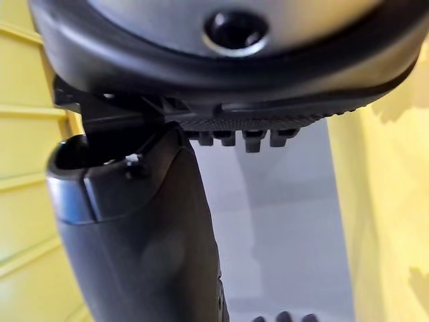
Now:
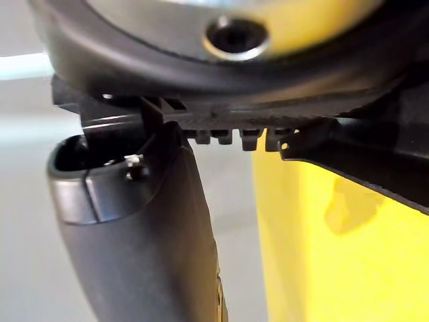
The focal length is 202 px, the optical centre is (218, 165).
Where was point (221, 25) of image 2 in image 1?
moved
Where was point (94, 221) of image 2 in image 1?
moved
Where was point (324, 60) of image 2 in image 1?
on the gripper
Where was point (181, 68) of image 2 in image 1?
moved
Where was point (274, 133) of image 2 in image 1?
on the gripper
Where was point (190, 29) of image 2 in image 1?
moved
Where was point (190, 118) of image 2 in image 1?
on the gripper
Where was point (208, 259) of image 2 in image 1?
on the gripper
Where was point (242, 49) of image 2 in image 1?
moved
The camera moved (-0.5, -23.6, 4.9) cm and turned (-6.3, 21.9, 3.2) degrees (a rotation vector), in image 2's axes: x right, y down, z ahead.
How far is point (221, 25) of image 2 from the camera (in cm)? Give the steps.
Same point in image 1: it moved, so can't triangulate
Depth ≈ 4.4 cm
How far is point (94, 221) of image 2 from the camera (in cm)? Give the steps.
Same point in image 1: it moved, so can't triangulate
Depth ≈ 4.8 cm
